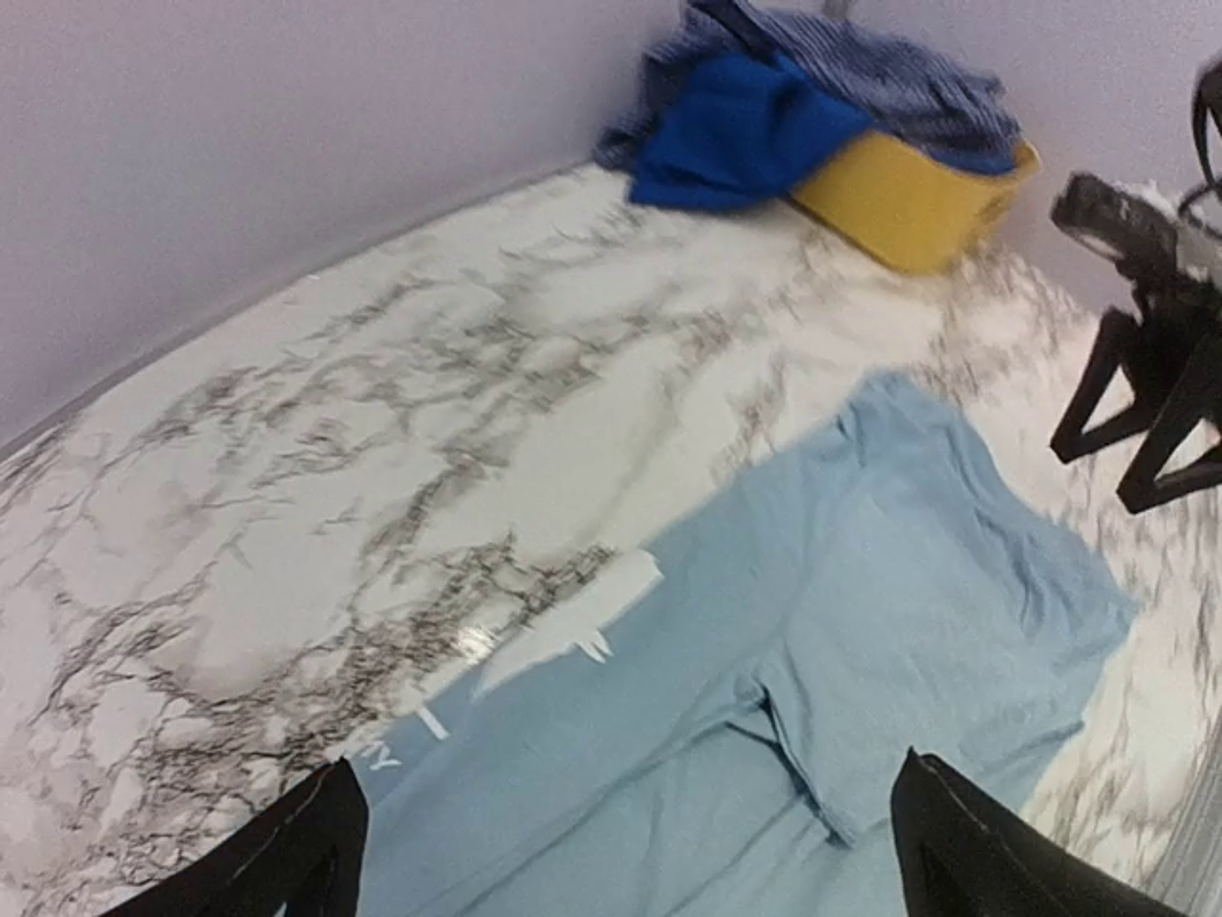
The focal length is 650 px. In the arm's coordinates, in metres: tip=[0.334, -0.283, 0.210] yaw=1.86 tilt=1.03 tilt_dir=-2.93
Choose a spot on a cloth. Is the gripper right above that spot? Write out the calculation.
Cloth: pixel (867, 602)
Going straight down, the gripper lands at: (577, 840)
Error right in the picture ≈ 0.153 m
Error up in the picture ≈ 0.116 m
Picture right, in the arm's axes = (cos(yaw), sin(yaw)) = (cos(1.86), sin(1.86)) = (-0.285, 0.958)
Picture up, in the arm's axes = (-sin(yaw), cos(yaw)) = (-0.958, -0.285)
Move = error right · picture right + error up · picture up = 0.153 · (-0.285, 0.958) + 0.116 · (-0.958, -0.285) = (-0.155, 0.114) m
New position = tip + move = (0.334, -0.283) + (-0.155, 0.114) = (0.179, -0.169) m
Distance to move = √((-0.155)² + 0.114²) = 0.192 m
Lined up (within 0.02 m)? 0.192 ≥ 0.02, so no
